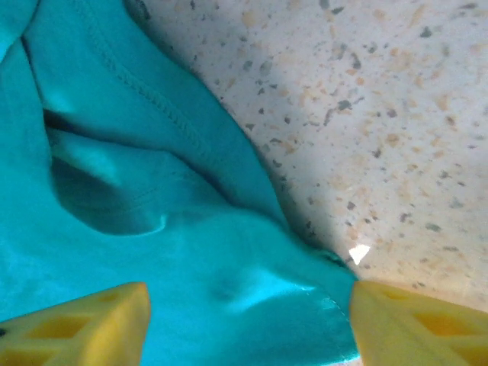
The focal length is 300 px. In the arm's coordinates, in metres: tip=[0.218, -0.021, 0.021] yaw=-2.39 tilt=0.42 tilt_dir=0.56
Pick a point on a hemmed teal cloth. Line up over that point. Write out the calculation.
Hemmed teal cloth: pixel (139, 184)
Where the gripper would land: (265, 270)
Offset right in the picture ~ -0.050 m
Offset up in the picture ~ 0.026 m
Picture right, in the arm's axes = (cos(yaw), sin(yaw)) = (cos(-2.39), sin(-2.39)) = (-0.731, -0.683)
Picture up, in the arm's axes = (-sin(yaw), cos(yaw)) = (0.683, -0.731)
Move = offset right * picture right + offset up * picture up = -0.050 * (-0.731, -0.683) + 0.026 * (0.683, -0.731) = (0.054, 0.015) m
Target = tip + move = (0.218, -0.021) + (0.054, 0.015) = (0.272, -0.006) m
Distance to move = sqrt(0.054**2 + 0.015**2) = 0.056 m
Lined up to begin with (within 0.02 m)? 0.056 >= 0.02, so no
